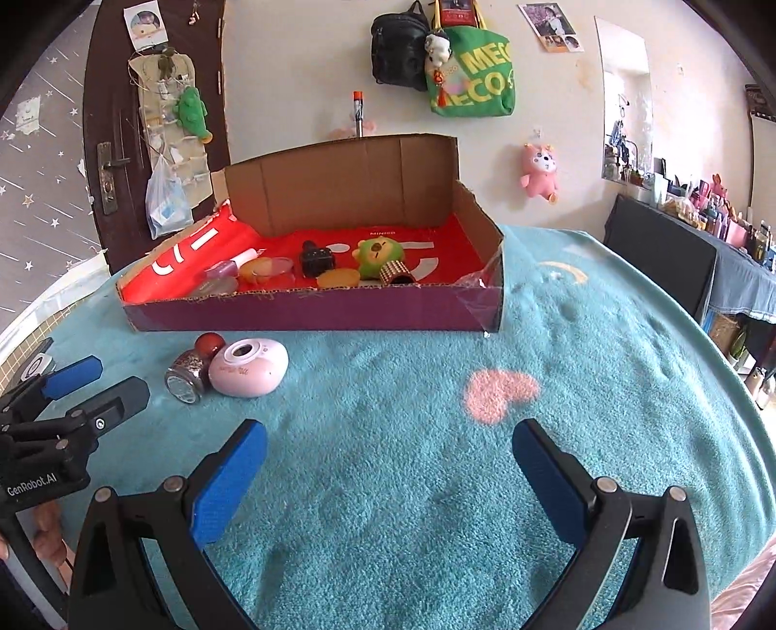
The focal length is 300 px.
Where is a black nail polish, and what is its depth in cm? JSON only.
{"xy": [316, 259], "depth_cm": 28.0}
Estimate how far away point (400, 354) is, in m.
0.196
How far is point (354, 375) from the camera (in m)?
0.181
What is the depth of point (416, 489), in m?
0.119
